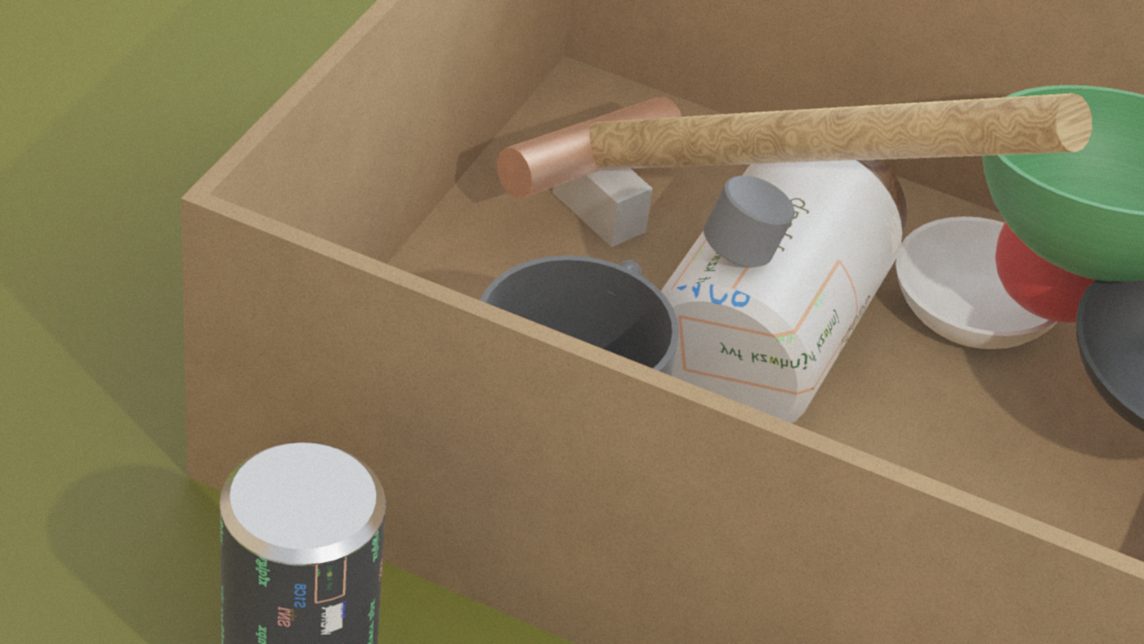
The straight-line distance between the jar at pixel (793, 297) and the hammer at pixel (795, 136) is 3 inches.
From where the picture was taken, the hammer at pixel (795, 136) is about 45 inches away.
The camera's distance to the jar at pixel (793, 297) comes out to 45 inches.
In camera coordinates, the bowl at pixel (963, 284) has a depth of 50 inches.
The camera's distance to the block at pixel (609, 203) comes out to 50 inches.
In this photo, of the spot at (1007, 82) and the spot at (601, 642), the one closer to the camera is the spot at (601, 642).
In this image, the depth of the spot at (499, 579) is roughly 42 inches.
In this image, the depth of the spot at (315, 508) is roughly 38 inches.
